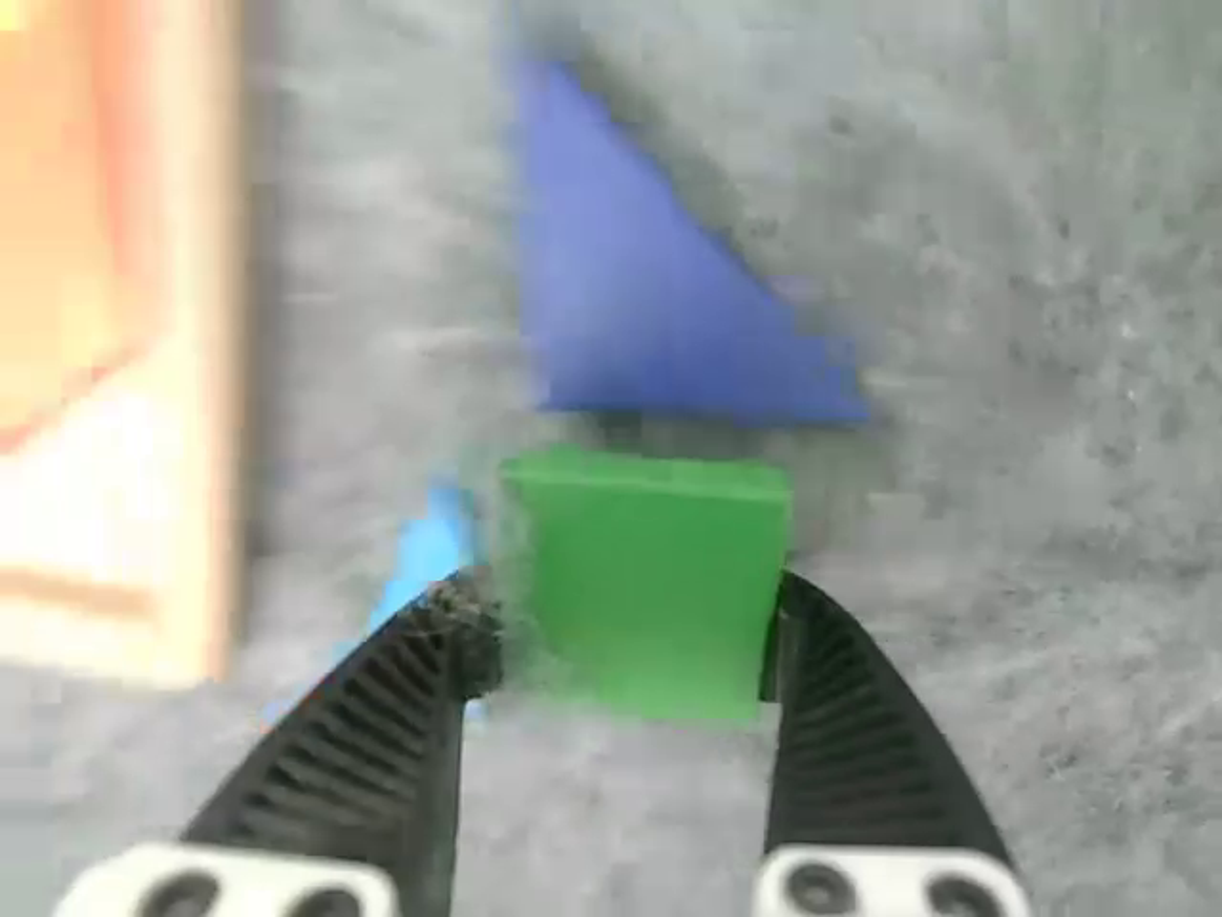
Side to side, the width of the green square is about 3 cm.
